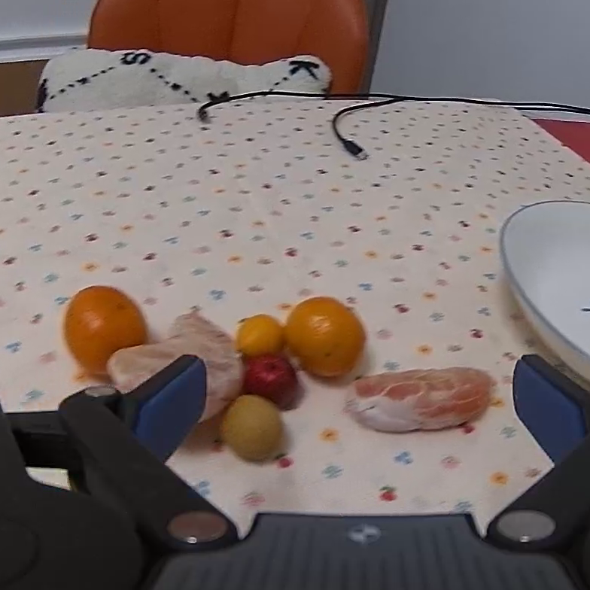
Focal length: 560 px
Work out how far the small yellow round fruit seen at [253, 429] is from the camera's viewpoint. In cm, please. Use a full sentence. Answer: The z-distance from the camera to the small yellow round fruit seen at [253, 429] is 21.0 centimeters.
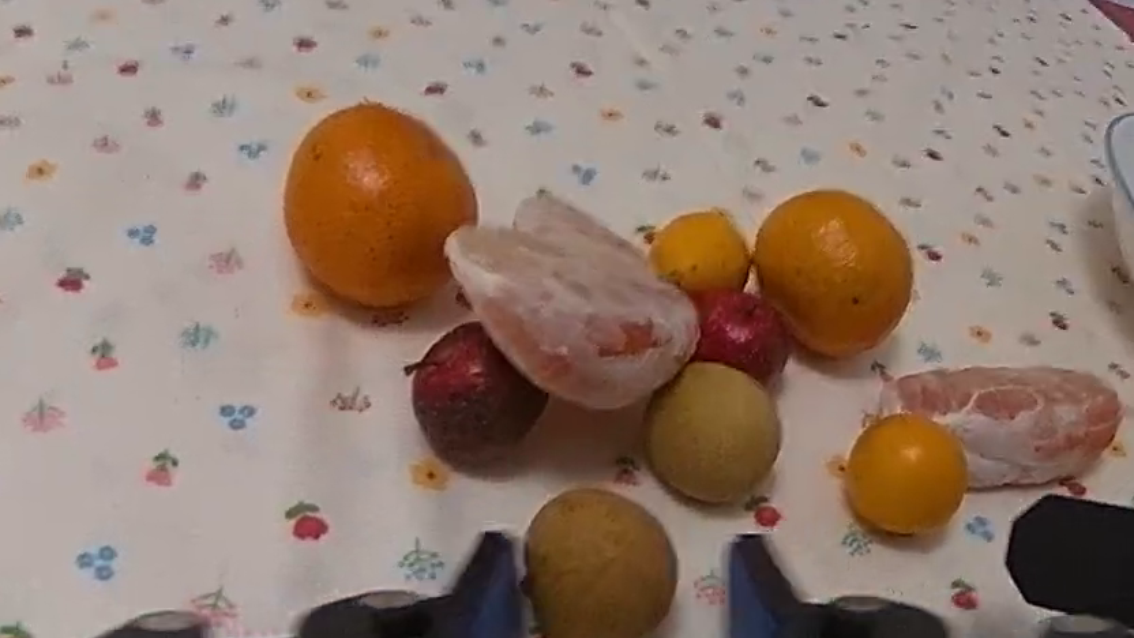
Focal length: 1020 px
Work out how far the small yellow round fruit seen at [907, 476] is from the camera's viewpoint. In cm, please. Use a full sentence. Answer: The z-distance from the camera to the small yellow round fruit seen at [907, 476] is 19.3 centimeters.
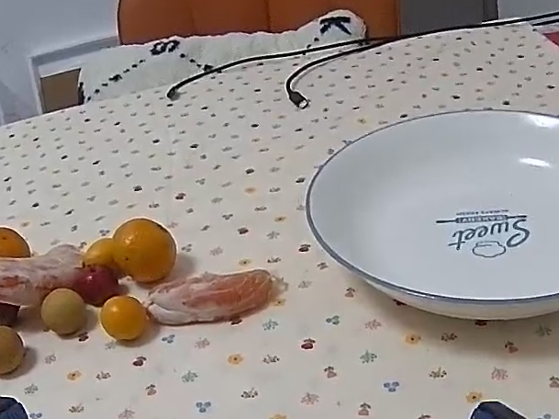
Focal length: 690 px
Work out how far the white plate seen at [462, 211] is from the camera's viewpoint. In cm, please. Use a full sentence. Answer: The z-distance from the camera to the white plate seen at [462, 211] is 40.5 centimeters.
